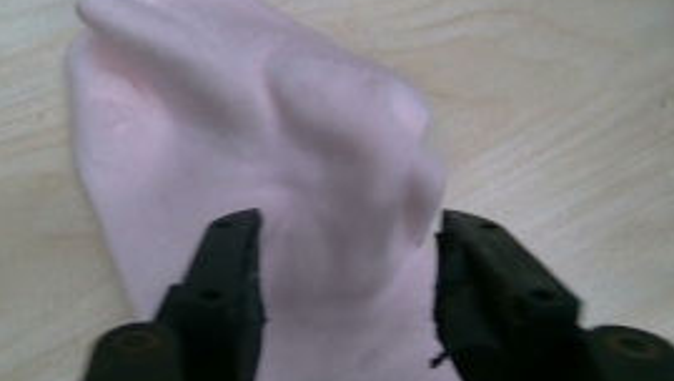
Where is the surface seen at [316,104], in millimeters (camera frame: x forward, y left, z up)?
(121, 5, 19)

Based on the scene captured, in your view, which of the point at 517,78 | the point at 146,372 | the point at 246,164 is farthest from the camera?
the point at 517,78

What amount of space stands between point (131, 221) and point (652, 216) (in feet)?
0.48

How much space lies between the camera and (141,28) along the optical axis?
0.431 ft

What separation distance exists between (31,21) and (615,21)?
0.509ft

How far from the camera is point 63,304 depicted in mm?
133

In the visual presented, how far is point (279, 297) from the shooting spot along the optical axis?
13.0 cm

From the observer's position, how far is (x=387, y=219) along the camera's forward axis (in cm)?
12.8

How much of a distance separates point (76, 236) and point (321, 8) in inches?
3.38

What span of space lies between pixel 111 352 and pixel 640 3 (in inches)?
6.51

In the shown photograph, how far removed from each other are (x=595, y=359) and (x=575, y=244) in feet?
0.33

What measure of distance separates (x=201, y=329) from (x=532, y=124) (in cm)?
11.8

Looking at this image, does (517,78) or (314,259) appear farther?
(517,78)

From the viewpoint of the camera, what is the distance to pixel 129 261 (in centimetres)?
13.5

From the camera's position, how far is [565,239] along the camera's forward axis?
0.16 metres

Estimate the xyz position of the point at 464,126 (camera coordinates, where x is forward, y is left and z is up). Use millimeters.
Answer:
(152, -35, 17)

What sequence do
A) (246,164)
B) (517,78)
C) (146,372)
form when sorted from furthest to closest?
(517,78)
(246,164)
(146,372)

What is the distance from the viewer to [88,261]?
0.13 metres

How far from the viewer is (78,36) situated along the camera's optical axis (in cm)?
13.1

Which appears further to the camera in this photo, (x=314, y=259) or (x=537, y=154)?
(x=537, y=154)

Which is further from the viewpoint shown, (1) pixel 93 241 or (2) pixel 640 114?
(2) pixel 640 114

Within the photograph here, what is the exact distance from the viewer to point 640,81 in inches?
6.39

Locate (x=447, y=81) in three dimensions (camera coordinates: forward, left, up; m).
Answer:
(0.151, -0.029, 0.029)
